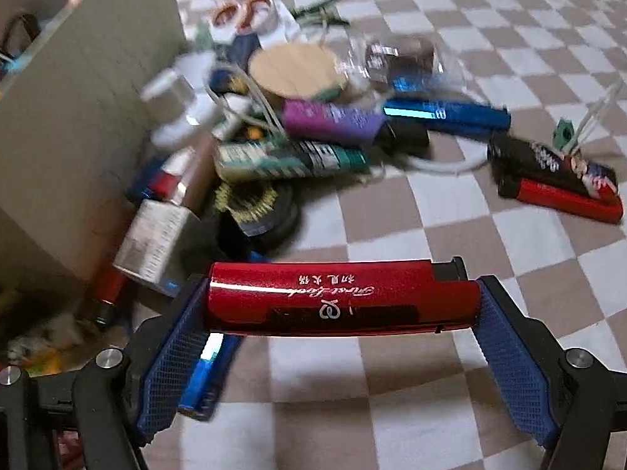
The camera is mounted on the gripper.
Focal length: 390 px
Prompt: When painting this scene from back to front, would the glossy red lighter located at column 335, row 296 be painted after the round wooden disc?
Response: yes

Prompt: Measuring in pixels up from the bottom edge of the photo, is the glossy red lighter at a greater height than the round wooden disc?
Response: no

